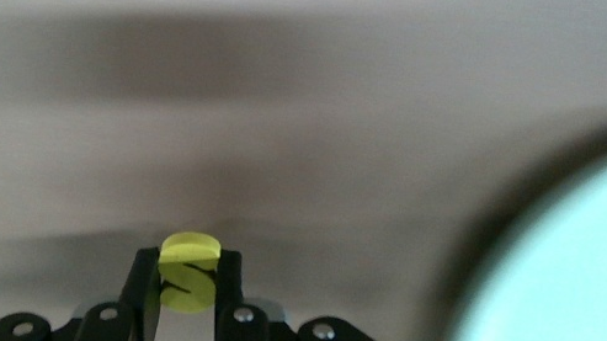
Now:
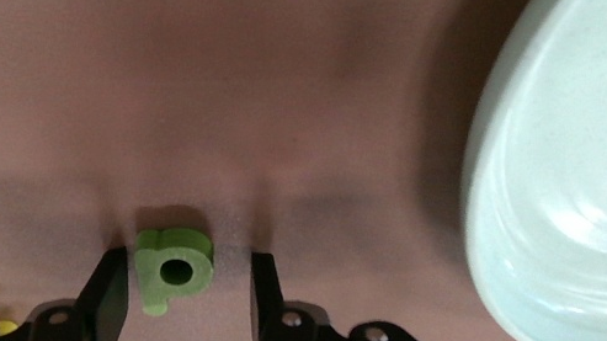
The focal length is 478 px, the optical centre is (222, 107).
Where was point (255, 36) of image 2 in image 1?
[302, 307]
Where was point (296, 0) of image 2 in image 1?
[329, 285]
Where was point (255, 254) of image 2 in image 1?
on the gripper
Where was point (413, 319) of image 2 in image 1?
out of view
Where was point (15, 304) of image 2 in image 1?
out of view
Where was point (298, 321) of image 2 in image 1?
on the gripper
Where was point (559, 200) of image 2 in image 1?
out of view
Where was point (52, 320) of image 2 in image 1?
on the gripper
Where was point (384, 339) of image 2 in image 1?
on the gripper
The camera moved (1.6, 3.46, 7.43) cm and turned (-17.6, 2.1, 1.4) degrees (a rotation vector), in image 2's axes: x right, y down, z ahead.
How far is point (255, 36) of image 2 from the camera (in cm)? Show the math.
Same point in image 1: (302, 307)
Lens distortion: small
Corrected for the turn = (302, 307) rotated by (17.6, -2.1, -1.4) degrees = (282, 148)
Parallax in y = 148 - 36 = 112 px
Pixels from centre = 148 - 107 = 41 px
Depth = (focal length * move down - pixels from centre * move ahead) / parallax = (478 * 3.46 - 41 * 7.43) / 112 = (1653.88 - 304.63) / 112 = 1349.25 / 112 = 12.0 cm
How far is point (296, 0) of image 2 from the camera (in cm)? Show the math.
Same point in image 1: (329, 285)
Lens distortion: small
Corrected for the turn = (329, 285) rotated by (17.6, -2.1, -1.4) degrees = (307, 128)
Parallax in y = 128 - 0 = 128 px
Pixels from centre = 128 - 107 = 21 px
Depth = (focal length * move down - pixels from centre * move ahead) / parallax = (478 * 3.46 - 21 * 7.43) / 128 = (1653.88 - 156.03) / 128 = 1497.85 / 128 = 11.7 cm
